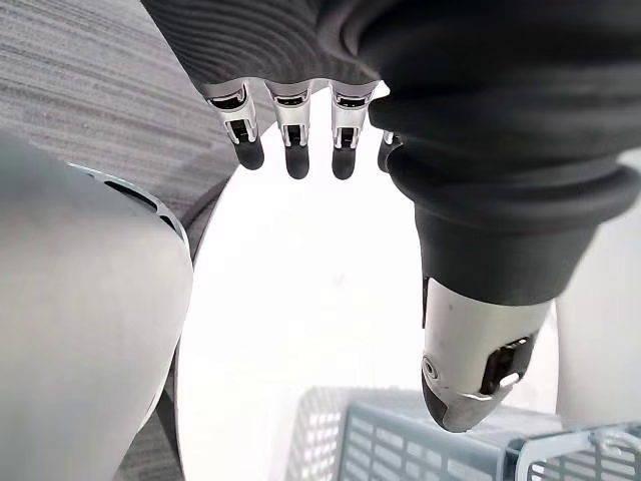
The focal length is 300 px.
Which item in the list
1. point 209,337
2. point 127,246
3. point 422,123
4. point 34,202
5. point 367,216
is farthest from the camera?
point 367,216

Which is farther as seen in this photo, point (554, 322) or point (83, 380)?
point (554, 322)

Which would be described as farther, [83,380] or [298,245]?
[298,245]

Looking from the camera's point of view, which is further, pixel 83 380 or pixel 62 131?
pixel 62 131

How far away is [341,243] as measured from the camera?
14.11 inches

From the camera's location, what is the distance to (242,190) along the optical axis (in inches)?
11.52

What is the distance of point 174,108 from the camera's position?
625mm

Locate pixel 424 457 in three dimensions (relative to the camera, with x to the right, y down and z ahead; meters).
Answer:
(0.080, 0.175, 0.256)

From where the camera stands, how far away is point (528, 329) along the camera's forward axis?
7.4 centimetres

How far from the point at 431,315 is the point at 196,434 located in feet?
0.845

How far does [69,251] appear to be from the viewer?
12.8cm

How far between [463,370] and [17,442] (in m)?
0.150

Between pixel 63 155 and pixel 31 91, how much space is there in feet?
0.378

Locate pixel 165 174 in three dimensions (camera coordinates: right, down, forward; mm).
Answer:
(-326, -149, 607)

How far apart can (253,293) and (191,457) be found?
142mm

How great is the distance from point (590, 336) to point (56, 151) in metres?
1.081

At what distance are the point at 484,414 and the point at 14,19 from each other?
0.835 m

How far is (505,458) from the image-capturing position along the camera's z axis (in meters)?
0.202

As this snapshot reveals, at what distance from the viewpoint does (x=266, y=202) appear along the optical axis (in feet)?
1.003

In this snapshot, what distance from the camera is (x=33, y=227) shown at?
0.118 m

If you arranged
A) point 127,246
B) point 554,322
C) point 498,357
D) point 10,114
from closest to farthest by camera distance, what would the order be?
point 498,357, point 127,246, point 10,114, point 554,322

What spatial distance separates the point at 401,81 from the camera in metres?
0.057

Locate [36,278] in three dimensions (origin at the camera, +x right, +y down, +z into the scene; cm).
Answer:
(-11.0, 1.1, 11.4)
